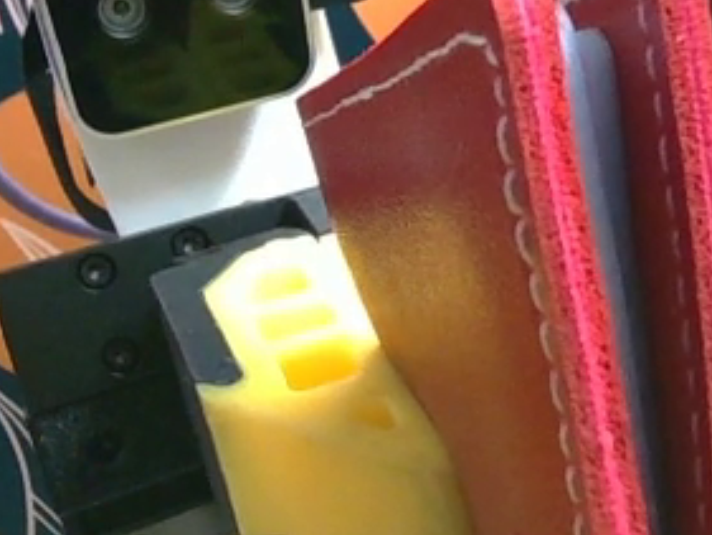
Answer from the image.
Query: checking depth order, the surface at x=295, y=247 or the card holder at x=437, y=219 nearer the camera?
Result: card holder at x=437, y=219
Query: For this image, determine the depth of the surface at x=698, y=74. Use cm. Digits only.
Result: 5.9
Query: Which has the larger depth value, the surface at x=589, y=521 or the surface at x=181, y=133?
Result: surface at x=181, y=133
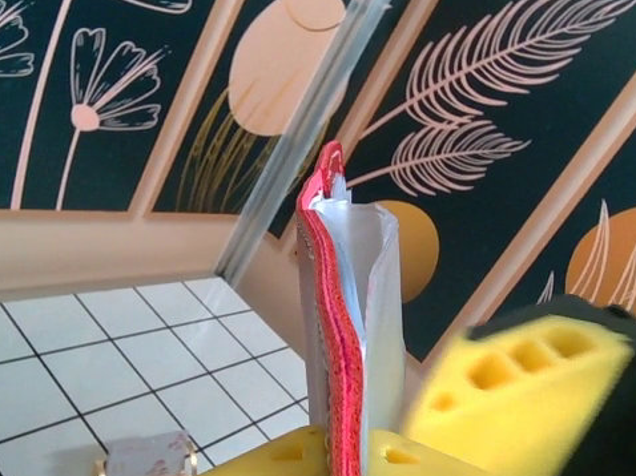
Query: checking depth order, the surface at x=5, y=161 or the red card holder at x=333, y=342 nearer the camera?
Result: red card holder at x=333, y=342
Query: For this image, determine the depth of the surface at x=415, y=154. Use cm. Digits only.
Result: 85.3
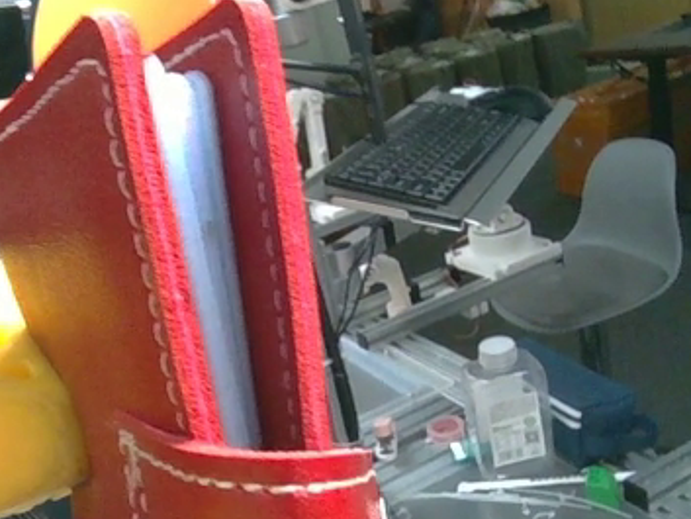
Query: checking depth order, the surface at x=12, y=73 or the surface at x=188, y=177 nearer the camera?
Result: surface at x=188, y=177
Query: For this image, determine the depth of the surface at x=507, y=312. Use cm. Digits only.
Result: 146.7
